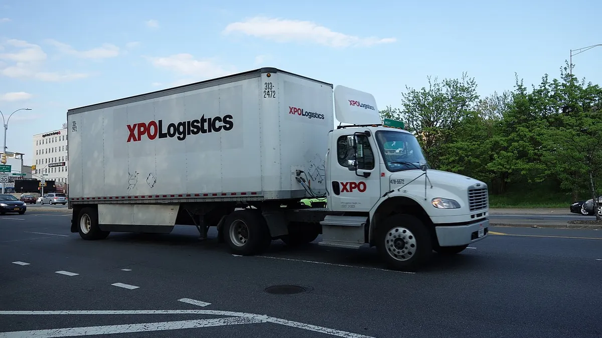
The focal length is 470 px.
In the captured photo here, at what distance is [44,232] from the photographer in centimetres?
1780

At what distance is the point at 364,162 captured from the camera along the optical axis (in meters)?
8.85

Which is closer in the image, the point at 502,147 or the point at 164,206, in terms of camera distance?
the point at 164,206

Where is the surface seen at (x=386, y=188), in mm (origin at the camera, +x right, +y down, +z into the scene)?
(1553, 348, 8570)

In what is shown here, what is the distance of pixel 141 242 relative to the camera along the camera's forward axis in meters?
13.8

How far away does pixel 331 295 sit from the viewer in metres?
6.68

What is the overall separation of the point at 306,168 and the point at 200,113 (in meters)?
2.90

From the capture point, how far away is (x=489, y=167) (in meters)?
39.4

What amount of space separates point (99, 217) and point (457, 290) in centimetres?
1082

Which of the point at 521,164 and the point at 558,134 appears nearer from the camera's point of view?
the point at 558,134

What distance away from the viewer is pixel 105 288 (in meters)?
7.50

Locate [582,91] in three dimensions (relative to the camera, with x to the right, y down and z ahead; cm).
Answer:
(2398, -658, 3994)

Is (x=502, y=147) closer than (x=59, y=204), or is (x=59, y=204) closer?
(x=502, y=147)

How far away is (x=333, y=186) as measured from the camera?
9.37 metres

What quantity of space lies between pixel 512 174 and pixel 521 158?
3.00 metres

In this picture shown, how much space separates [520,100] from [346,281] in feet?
129

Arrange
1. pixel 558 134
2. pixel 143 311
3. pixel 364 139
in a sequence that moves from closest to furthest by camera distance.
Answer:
pixel 143 311 < pixel 364 139 < pixel 558 134

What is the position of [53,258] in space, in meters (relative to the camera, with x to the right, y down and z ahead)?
(-5.72, 2.07, 10.85)

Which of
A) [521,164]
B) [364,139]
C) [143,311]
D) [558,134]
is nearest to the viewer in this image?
[143,311]

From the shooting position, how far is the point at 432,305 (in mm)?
6012

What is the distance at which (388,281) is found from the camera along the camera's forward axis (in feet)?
24.7

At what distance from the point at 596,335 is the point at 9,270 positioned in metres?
9.91

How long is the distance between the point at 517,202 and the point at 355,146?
35.4 m
